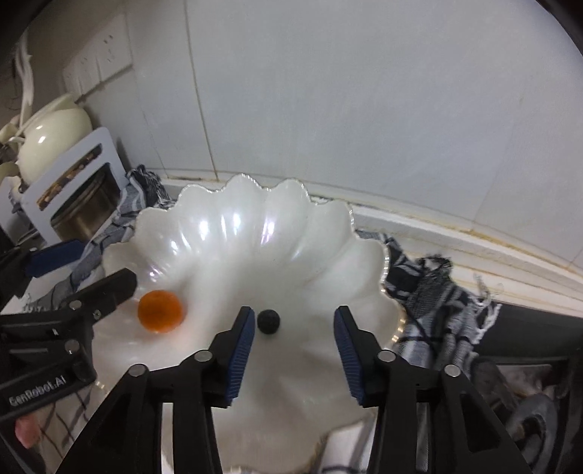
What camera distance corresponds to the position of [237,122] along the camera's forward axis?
0.233m

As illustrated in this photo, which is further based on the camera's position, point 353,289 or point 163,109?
point 163,109

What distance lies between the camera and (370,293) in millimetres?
178

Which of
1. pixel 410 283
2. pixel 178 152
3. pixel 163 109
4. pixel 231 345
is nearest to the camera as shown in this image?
pixel 231 345

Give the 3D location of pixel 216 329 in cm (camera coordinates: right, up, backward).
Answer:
(-7.1, -8.6, -19.9)

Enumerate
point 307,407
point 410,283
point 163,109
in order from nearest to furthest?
point 307,407 → point 410,283 → point 163,109

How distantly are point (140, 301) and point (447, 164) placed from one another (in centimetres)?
32.5

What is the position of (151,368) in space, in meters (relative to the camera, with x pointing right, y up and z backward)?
(-0.131, -0.120, -0.161)

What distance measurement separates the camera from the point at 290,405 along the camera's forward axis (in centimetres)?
14.5

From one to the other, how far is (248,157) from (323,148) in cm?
9.2

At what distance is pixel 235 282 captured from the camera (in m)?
0.235

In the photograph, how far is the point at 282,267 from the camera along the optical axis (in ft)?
0.801

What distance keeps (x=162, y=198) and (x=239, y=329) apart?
0.299 meters

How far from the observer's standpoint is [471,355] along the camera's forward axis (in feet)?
0.424

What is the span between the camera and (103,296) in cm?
8.7

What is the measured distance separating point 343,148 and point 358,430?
0.856 ft

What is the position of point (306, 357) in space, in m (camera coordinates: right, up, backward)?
(0.012, -0.101, -0.178)

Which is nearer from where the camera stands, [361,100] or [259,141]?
[361,100]

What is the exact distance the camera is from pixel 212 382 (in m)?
0.065

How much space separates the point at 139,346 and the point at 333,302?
19.5 cm

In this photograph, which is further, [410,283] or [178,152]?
[178,152]

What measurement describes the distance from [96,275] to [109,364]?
0.172 meters

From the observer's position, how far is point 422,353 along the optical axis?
16.7cm
